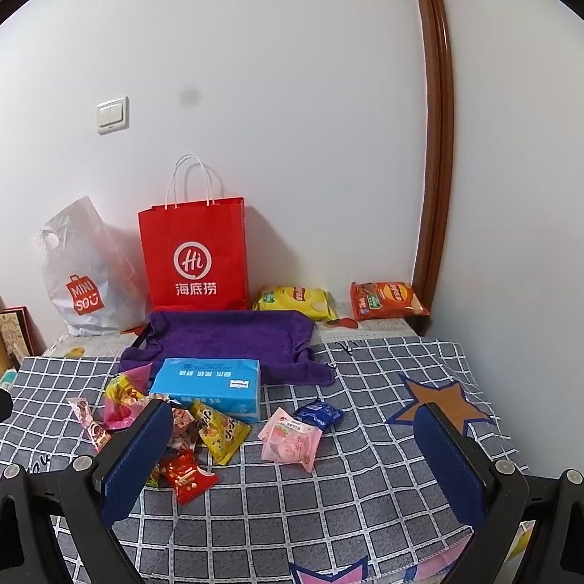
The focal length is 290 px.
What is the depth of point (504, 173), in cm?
39.3
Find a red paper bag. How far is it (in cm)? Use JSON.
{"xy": [193, 242], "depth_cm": 56.2}
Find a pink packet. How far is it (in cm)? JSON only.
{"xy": [293, 440], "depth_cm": 33.5}
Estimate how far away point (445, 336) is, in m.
0.683
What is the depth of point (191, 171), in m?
0.577
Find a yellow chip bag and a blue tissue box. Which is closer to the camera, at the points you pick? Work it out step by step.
Yellow chip bag: at (311, 302), depth ≈ 68.0 cm
Blue tissue box: at (228, 385), depth ≈ 38.3 cm
Compare the depths: 38.3 < 68.0
Answer: blue tissue box
